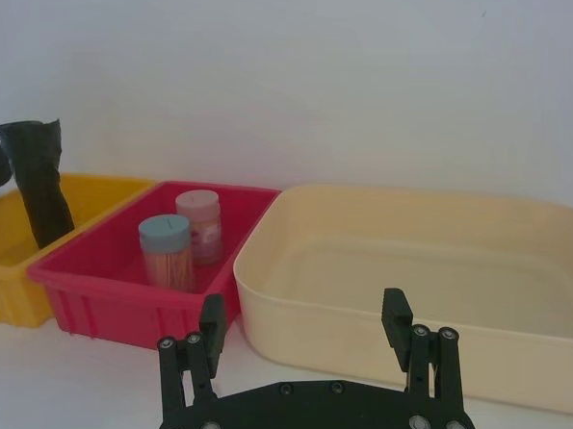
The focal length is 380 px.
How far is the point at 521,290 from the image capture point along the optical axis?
0.41 meters

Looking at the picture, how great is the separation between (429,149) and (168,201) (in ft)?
1.16

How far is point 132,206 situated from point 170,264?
4.96 inches

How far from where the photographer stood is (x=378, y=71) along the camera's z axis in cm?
45.1

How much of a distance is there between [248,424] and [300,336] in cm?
19.1

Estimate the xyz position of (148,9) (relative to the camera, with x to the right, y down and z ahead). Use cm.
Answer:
(-17.4, -26.1, 47.8)

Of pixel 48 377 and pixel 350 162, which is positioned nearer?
pixel 48 377

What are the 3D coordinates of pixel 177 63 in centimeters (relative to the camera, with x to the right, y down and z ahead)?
(-14.4, -20.0, 50.0)

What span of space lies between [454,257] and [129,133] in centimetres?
48.1

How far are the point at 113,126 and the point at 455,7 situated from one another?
0.47 meters

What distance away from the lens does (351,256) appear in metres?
0.48

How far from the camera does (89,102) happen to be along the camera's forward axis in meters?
0.55

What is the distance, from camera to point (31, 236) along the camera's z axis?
19.41 inches

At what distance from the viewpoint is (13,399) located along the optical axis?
29.1cm

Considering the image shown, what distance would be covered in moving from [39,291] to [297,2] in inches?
16.10

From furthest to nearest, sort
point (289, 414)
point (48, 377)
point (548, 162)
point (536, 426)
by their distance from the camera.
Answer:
point (548, 162), point (48, 377), point (536, 426), point (289, 414)

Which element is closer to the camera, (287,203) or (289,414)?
(289,414)

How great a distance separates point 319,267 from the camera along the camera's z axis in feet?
1.50

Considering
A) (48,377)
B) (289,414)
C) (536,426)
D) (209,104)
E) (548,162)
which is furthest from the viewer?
(209,104)

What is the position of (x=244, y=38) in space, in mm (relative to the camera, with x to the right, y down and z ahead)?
(-53, -218, 469)

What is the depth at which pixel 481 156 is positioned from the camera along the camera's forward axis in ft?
1.52

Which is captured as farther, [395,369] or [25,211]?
[25,211]

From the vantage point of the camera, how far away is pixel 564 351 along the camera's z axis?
0.798 ft
